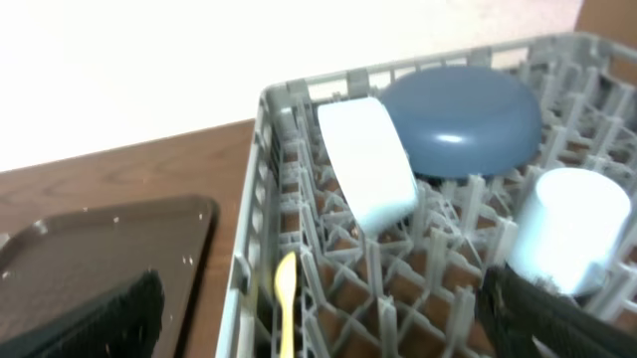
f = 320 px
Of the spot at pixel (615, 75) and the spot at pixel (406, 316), the spot at pixel (615, 75) is higher.
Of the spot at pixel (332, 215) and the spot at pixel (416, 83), the spot at pixel (416, 83) is higher.
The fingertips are 21.5 cm off the work surface.
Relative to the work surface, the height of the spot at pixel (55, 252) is 0.0 cm.
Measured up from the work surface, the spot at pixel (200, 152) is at 0.0 cm.
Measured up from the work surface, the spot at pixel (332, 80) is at 9.2 cm.
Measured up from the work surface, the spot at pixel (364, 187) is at 14.8 cm.
